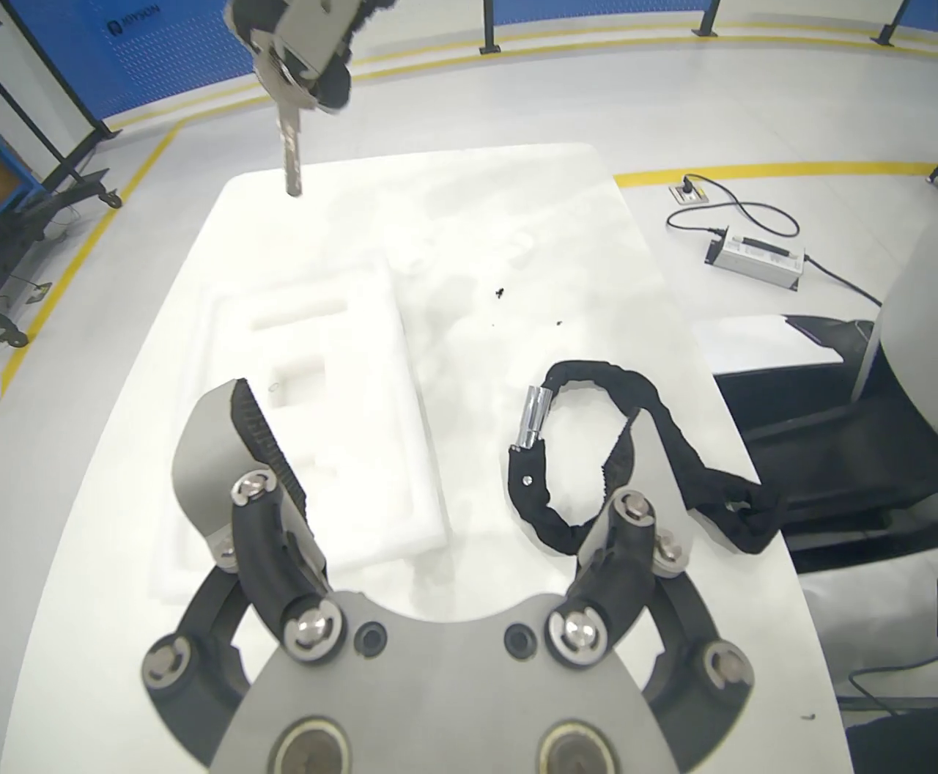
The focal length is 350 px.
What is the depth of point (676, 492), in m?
0.092
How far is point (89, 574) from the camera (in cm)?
27.2
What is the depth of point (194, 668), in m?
0.063
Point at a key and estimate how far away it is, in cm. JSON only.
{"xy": [288, 113], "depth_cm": 14.5}
